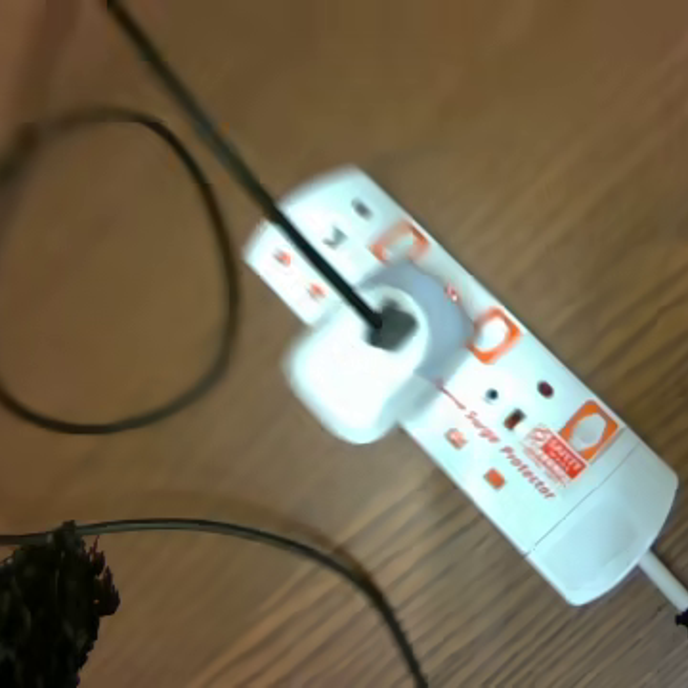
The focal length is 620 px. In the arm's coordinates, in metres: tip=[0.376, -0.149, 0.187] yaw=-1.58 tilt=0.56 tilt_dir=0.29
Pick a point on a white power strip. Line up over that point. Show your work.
White power strip: pixel (537, 450)
Going straight down, the gripper lands at: (480, 468)
Gap right in the picture ~ 0.023 m
Gap up in the picture ~ 0.008 m
Picture right, in the arm's axes = (cos(yaw), sin(yaw)) = (cos(-1.58), sin(-1.58)) = (-0.009, -1.000)
Picture up, in the arm's axes = (-sin(yaw), cos(yaw)) = (1.000, -0.009)
Move = gap right * picture right + gap up * picture up = 0.023 * (-0.009, -1.000) + 0.008 * (1.000, -0.009) = (0.008, -0.023) m
Target = tip + move = (0.376, -0.149) + (0.008, -0.023) = (0.384, -0.172) m
Length of the move = sqrt(0.008**2 + (-0.023)**2) = 0.024 m
Already lined up (within 0.02 m)? 0.024 >= 0.02, so no
